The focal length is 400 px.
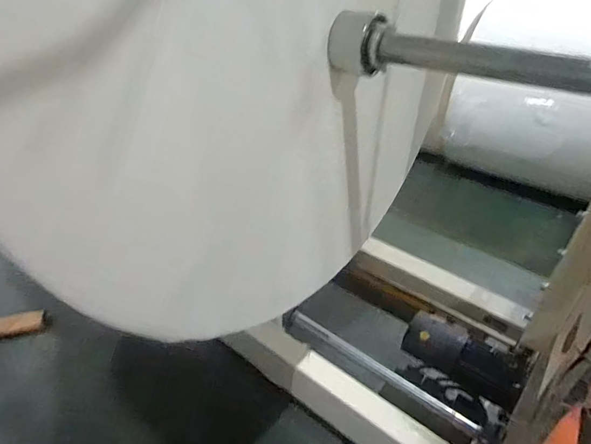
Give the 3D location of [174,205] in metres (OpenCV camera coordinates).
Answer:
(-0.232, -0.032, 0.771)

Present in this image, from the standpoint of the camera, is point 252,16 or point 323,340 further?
point 323,340

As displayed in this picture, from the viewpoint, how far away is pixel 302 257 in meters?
1.140

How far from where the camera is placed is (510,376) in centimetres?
152.4

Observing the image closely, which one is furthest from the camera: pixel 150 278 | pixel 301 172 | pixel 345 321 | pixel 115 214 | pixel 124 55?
pixel 345 321

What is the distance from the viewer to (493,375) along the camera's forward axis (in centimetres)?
157.7

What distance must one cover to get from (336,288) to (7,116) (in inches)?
68.68

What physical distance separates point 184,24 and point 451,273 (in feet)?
6.524

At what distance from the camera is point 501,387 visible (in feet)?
5.127

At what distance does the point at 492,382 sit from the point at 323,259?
0.936 m

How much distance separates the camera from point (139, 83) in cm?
63.2

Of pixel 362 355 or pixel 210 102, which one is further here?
pixel 362 355

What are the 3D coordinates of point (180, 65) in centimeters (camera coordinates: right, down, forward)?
(-19.4, -26.5, 68.1)

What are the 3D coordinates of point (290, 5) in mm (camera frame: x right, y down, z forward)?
(-8, -392, 728)

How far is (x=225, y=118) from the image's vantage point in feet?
2.531

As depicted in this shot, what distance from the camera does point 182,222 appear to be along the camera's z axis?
2.603 ft

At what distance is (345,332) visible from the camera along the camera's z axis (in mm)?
2012

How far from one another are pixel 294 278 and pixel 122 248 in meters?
0.543

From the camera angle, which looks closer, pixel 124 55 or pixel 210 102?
pixel 124 55

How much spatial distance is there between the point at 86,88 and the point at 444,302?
1.942 metres

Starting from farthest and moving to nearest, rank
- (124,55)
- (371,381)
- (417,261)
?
1. (417,261)
2. (371,381)
3. (124,55)

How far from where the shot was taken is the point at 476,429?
133.7cm

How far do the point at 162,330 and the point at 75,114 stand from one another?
0.454m
